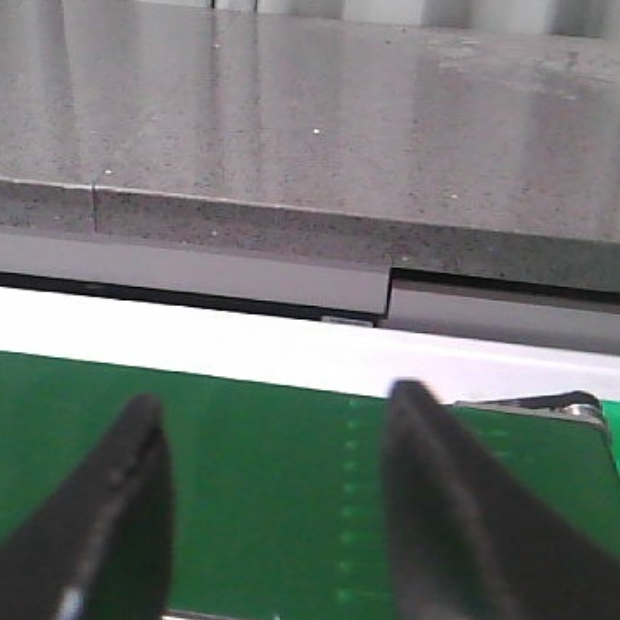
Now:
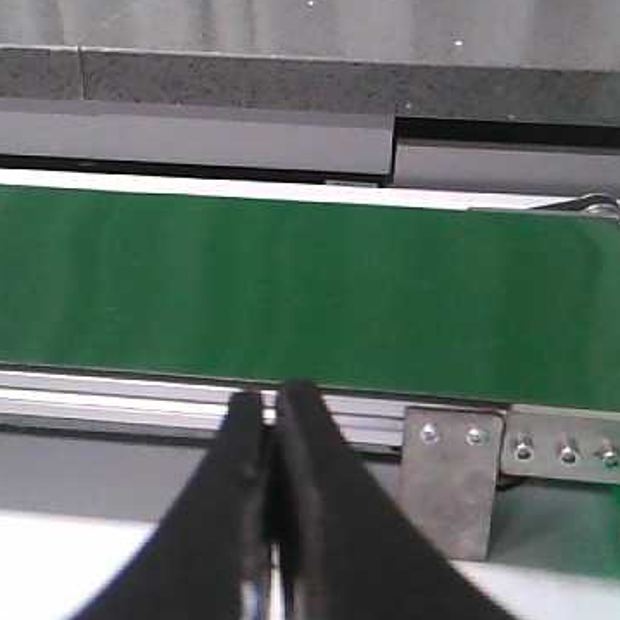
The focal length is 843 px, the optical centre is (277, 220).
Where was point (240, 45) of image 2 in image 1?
[247, 189]
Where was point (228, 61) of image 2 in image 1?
[235, 207]
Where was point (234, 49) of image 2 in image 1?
[240, 194]
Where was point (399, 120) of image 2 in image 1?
[395, 269]
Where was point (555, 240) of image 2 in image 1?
[535, 449]
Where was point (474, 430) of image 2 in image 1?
out of view
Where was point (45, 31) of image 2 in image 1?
[61, 162]
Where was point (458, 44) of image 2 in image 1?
[454, 197]
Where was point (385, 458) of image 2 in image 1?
out of view
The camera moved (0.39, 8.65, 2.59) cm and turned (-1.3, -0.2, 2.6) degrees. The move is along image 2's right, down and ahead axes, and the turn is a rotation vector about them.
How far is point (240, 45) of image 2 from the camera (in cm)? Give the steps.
Match in image 1: (247, 189)
Lens distortion: small
Corrected for the turn = (247, 189) rotated by (1.3, 0.2, -2.6) degrees = (248, 171)
Shift in y = 171 - 45 = 126 px
Pixels from centre = 171 - 220 = -49 px
Depth = (focal length · move down - pixels from centre · move ahead) / shift = (843 · 8.65 - (-49) · 2.59) / 126 = (7291.95 - (-126.91)) / 126 = 7418.86 / 126 = 58.9 cm
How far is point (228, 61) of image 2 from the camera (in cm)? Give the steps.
Match in image 1: (235, 207)
Lens distortion: small
Corrected for the turn = (235, 207) rotated by (1.3, 0.2, -2.6) degrees = (237, 190)
Shift in y = 190 - 61 = 129 px
Pixels from centre = 190 - 220 = -30 px
Depth = (focal length · move down - pixels from centre · move ahead) / shift = (843 · 8.65 - (-30) · 2.59) / 129 = (7291.95 - (-77.7)) / 129 = 7369.65 / 129 = 57.1 cm
